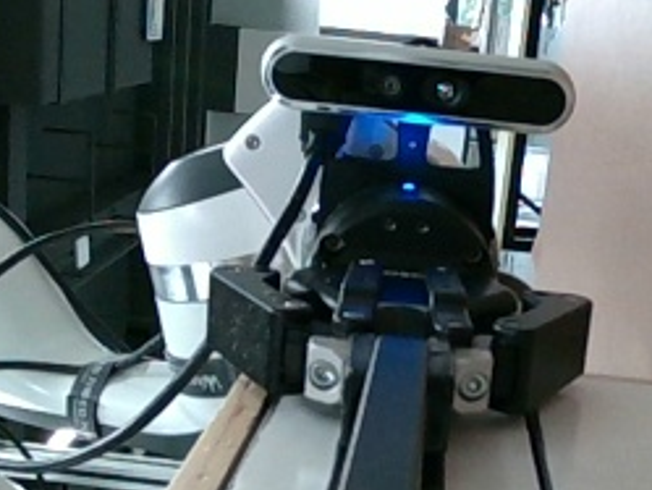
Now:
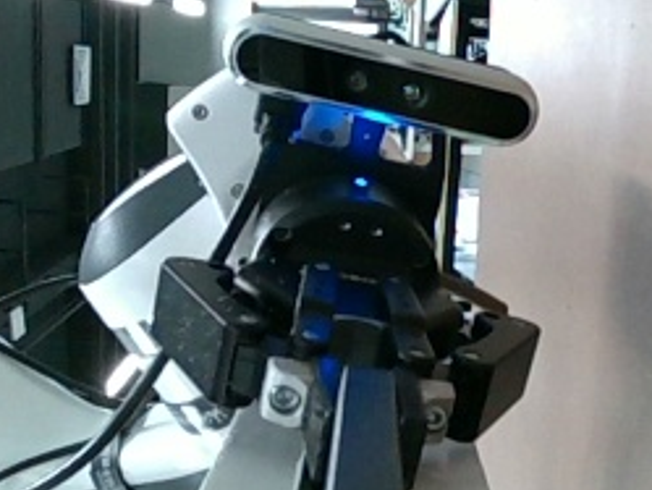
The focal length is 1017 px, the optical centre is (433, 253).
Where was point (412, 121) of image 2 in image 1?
moved
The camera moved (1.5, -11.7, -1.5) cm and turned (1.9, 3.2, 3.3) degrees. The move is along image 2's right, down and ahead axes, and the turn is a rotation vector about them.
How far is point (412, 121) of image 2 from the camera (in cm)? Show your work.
In image 1: it moved, so can't triangulate
Estimated depth ≈ 33.4 cm
